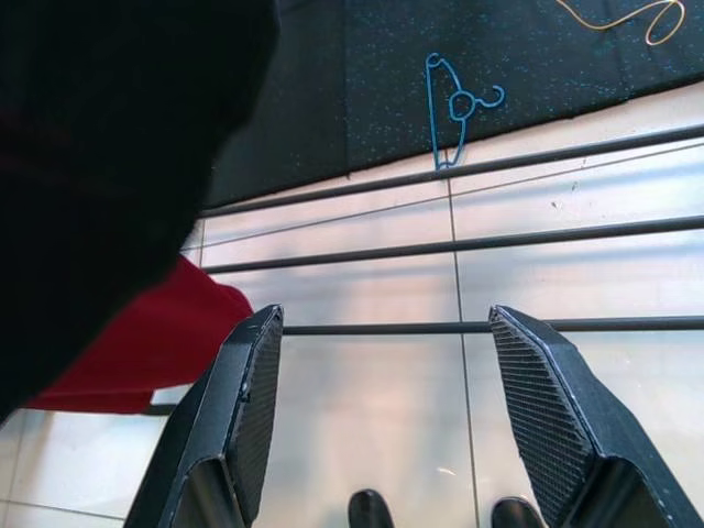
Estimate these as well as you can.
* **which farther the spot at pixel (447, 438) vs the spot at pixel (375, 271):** The spot at pixel (375, 271).
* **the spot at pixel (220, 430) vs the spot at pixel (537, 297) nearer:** The spot at pixel (220, 430).
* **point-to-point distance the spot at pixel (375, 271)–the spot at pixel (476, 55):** 45.1cm.
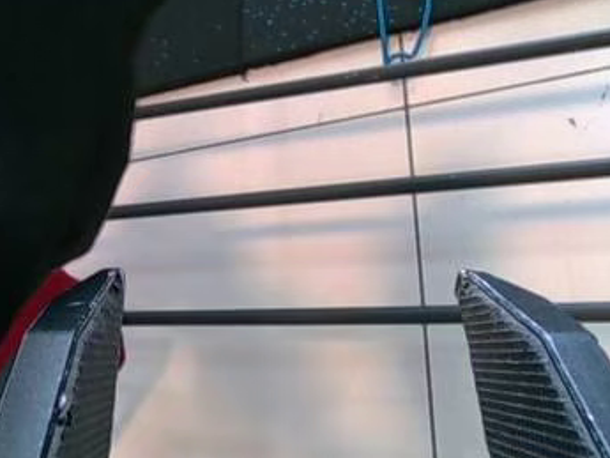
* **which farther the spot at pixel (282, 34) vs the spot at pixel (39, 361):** The spot at pixel (282, 34).
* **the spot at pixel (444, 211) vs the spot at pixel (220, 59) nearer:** The spot at pixel (444, 211).
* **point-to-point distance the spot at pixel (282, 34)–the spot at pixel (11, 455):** 85.9cm.
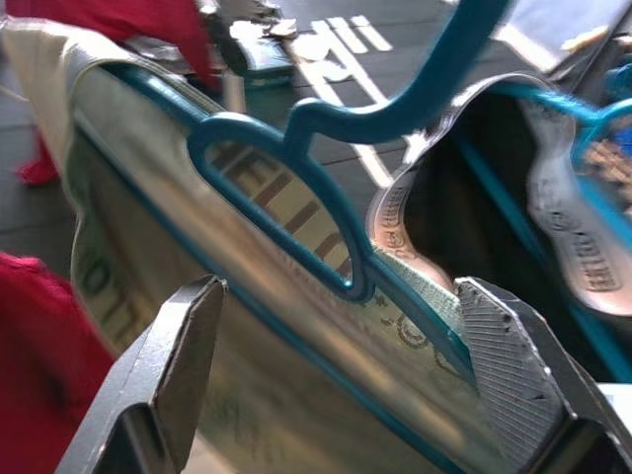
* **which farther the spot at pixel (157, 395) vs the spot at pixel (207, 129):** The spot at pixel (207, 129).
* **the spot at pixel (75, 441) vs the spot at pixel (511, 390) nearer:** The spot at pixel (75, 441).
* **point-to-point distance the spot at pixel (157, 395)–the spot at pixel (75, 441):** 1.3cm.
